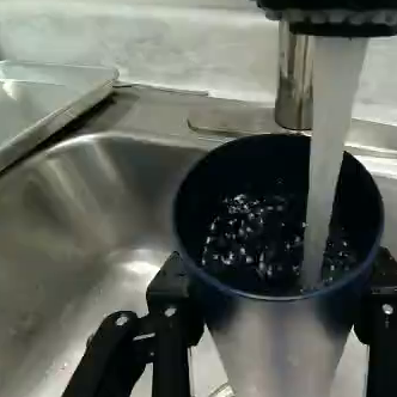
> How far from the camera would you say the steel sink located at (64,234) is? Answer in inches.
15.6 in.
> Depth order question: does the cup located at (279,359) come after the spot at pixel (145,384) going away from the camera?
No.
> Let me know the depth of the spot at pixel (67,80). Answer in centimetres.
46.2 cm.
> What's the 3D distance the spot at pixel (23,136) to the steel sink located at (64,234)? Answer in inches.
4.9 in.
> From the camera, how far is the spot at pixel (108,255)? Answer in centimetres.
45.6 cm.
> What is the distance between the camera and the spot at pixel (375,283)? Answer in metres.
0.108 m.
